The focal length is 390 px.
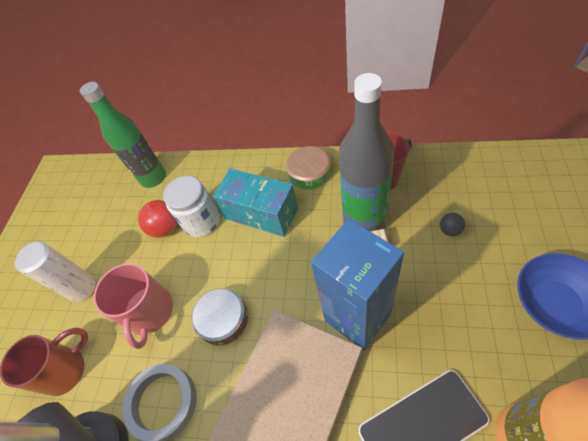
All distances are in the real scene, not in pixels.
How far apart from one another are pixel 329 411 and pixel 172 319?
294 millimetres

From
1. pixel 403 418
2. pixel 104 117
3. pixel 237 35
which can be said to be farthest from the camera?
pixel 237 35

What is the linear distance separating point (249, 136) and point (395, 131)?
67.2 centimetres

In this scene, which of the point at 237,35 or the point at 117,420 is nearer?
the point at 117,420

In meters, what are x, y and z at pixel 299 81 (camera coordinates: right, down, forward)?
(0.028, -0.715, 2.002)

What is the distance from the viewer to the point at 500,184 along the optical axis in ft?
2.28

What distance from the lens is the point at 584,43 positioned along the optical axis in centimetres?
185.6

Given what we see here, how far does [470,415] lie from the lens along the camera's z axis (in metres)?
0.51

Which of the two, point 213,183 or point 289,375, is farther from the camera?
point 213,183

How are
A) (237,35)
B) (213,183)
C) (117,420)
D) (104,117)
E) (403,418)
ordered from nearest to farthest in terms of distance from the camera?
(403,418) → (117,420) → (104,117) → (213,183) → (237,35)

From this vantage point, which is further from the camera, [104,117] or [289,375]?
[104,117]

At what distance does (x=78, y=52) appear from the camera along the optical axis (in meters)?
2.44

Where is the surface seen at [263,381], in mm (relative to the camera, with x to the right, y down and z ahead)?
(-43, 228, 552)

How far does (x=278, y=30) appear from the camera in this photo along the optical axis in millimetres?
2264

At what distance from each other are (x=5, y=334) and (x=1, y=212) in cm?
144.1

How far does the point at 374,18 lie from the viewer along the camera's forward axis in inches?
61.90

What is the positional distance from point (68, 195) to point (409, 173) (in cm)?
70.5

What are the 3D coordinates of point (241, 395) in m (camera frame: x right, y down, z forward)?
(-0.074, 0.245, 0.546)

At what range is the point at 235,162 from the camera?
81.1 cm

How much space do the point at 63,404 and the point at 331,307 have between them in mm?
445

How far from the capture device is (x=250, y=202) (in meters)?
0.66

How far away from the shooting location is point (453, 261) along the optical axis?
63.2 cm

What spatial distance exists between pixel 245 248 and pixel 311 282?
13.8cm
